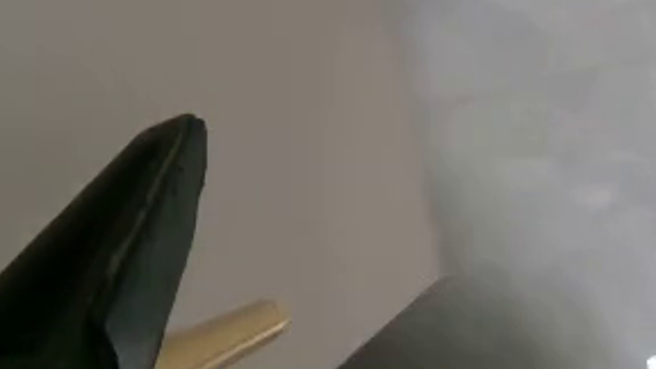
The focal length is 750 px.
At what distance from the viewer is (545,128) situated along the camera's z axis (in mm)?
739

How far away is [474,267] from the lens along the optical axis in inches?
29.88

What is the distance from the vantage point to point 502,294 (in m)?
0.754

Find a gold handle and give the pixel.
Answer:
[222,349]

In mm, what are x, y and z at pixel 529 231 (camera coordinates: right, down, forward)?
(208, 48, 746)

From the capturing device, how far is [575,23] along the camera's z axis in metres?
0.721

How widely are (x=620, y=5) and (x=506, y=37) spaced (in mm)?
118

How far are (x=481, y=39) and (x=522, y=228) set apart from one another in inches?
7.83

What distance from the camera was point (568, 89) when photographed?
2.398 feet

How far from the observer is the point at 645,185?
28.19 inches

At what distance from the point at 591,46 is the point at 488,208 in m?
0.195

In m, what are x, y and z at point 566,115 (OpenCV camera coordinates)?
(0.243, -0.071, 0.733)

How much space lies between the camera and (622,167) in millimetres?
721

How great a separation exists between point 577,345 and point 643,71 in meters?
0.287

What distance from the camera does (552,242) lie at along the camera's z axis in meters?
0.742
